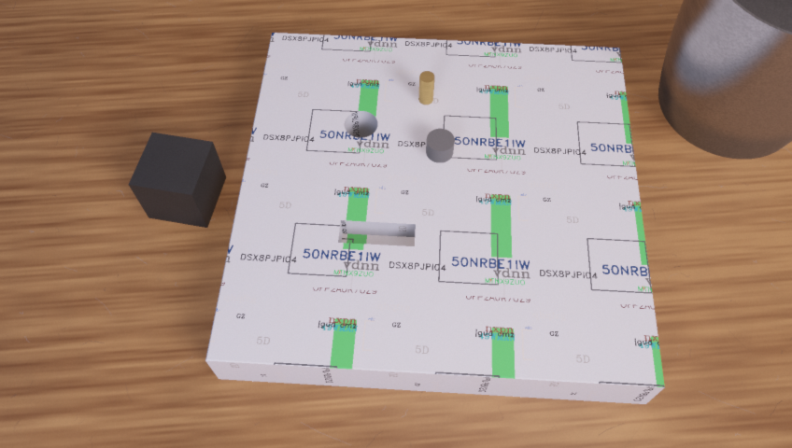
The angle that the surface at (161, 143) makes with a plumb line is 90°.
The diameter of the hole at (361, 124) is 1.8 centimeters.
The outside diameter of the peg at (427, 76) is 0.8 centimeters.
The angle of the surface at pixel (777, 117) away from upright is 4°.
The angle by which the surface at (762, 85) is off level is 88°.
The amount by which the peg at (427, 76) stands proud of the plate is 1.8 centimeters.
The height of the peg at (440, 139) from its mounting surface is 1.0 centimeters.
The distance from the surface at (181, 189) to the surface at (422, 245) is 12.1 centimeters.
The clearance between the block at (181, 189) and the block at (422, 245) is 1.7 centimeters.
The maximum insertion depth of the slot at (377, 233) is 1.3 centimeters.
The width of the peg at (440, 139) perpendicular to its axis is 1.4 centimeters.
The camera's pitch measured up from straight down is 30°.
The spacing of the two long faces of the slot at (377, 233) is 1.2 centimeters.
